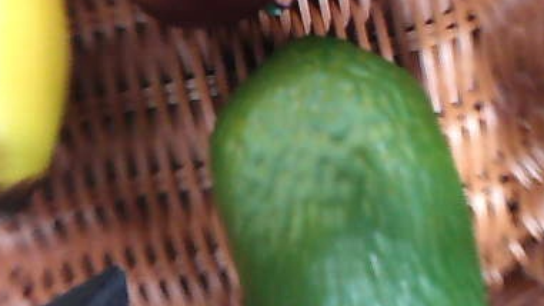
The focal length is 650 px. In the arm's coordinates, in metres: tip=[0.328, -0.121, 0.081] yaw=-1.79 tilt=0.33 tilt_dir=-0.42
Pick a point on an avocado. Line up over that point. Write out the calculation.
Avocado: pixel (340, 202)
Where the gripper would land: (358, 281)
Error right in the picture ≈ -0.003 m
Error up in the picture ≈ 0.016 m
Picture right, in the arm's axes = (cos(yaw), sin(yaw)) = (cos(-1.79), sin(-1.79)) = (-0.217, -0.976)
Picture up, in the arm's axes = (-sin(yaw), cos(yaw)) = (0.976, -0.217)
Move = error right · picture right + error up · picture up = -0.003 · (-0.217, -0.976) + 0.016 · (0.976, -0.217) = (0.016, -0.001) m
Target = tip + move = (0.328, -0.121) + (0.016, -0.001) = (0.344, -0.122) m
Length of the move = √(0.016² + (-0.001)²) = 0.016 m
Lined up to begin with (within 0.02 m)? 0.016 < 0.02, so yes
